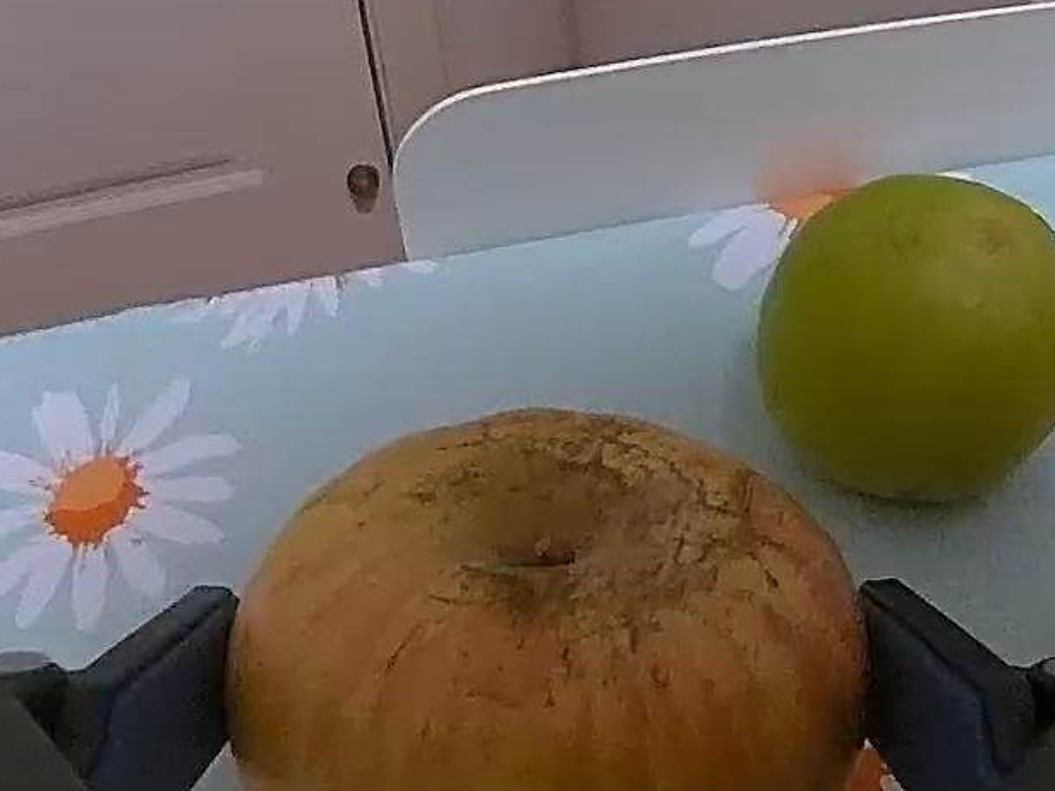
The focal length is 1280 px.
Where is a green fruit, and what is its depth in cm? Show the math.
Position in the image: (922, 311)
Opposite edges: (904, 497), (936, 178)
Size in the image = √((936 − 904)² + (497 − 178)²) = 321 px
True size ≈ 4.9 cm
Depth = focal length × true size / size in the image = 1280 × 4.9 / 321 = 19.5 cm
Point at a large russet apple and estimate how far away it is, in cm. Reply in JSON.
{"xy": [549, 668], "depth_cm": 11.3}
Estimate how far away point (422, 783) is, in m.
0.111
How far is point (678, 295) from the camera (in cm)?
24.0
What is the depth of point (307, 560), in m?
0.129
